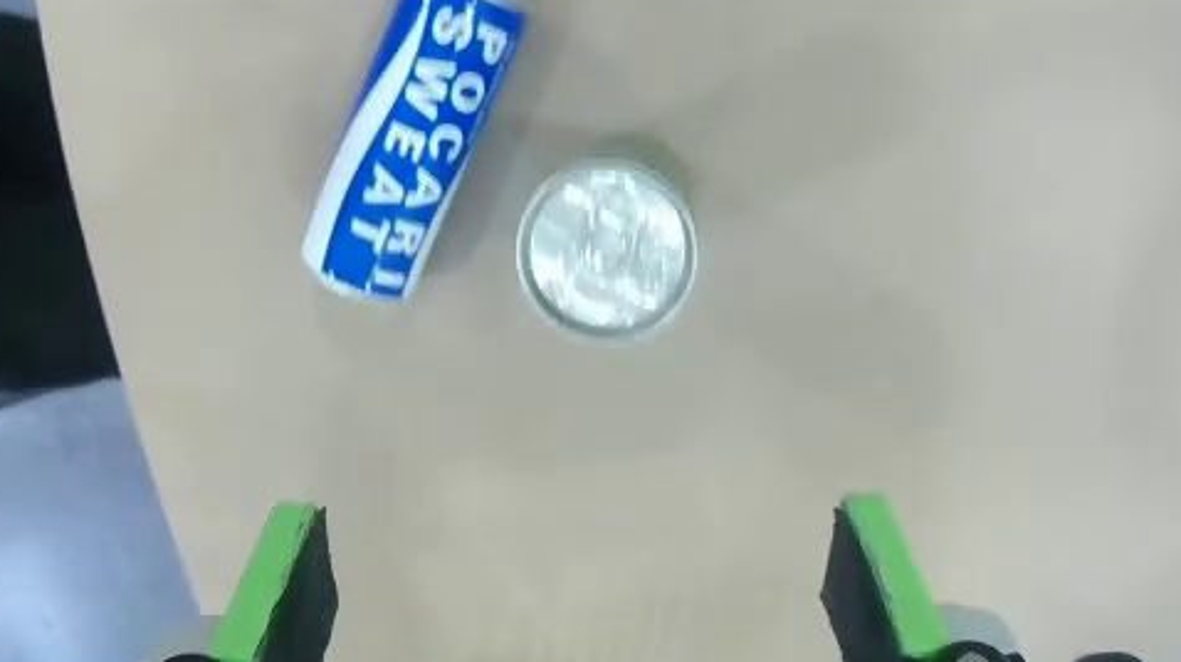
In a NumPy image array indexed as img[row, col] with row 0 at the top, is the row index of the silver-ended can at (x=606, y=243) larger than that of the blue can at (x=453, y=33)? yes
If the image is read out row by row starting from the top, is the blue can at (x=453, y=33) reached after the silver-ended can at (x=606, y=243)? no
